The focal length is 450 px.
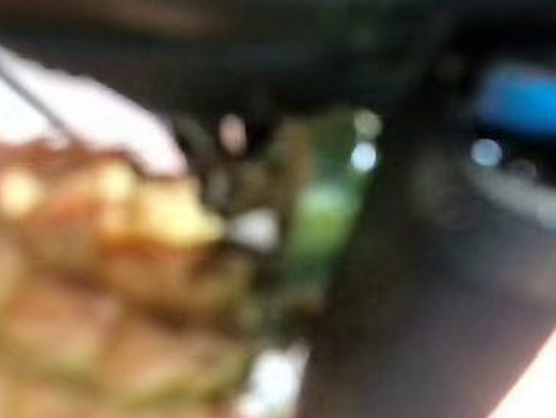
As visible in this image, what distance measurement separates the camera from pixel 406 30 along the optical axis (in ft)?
0.175

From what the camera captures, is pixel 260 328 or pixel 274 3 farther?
pixel 260 328

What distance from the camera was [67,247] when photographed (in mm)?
87

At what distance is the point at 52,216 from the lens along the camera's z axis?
0.089 metres

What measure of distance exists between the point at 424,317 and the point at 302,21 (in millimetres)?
37

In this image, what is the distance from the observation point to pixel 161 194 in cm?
9.3

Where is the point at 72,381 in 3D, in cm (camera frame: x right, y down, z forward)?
(-3.6, 3.0, 7.9)

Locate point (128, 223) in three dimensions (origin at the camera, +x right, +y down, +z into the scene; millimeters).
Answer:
(-29, 3, 89)

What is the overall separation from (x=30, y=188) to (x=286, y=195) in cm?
5.1

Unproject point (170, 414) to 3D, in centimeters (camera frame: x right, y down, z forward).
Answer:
(-2.0, 3.9, 8.3)

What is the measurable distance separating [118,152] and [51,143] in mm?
16

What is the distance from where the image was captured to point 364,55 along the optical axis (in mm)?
56

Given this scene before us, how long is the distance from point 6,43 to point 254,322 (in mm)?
57

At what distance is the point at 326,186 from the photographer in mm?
77

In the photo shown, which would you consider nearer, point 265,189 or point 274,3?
point 274,3

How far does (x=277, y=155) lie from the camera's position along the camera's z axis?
8.4 cm

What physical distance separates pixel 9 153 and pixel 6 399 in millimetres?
51

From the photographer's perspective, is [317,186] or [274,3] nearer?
[274,3]

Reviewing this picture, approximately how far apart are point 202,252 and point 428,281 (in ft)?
0.165

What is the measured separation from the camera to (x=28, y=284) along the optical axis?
82 mm

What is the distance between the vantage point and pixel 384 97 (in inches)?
2.48
